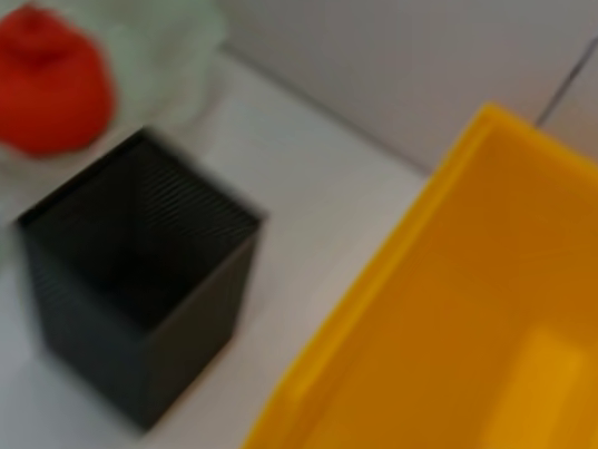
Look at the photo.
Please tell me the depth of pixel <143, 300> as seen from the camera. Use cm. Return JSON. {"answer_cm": 36.9}
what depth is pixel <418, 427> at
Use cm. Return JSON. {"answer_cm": 35.9}
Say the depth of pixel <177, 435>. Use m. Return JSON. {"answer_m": 0.338}
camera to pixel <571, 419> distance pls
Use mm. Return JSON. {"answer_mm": 365}
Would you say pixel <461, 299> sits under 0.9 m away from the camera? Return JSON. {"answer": true}
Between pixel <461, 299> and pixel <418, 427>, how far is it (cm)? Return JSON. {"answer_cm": 8.7}
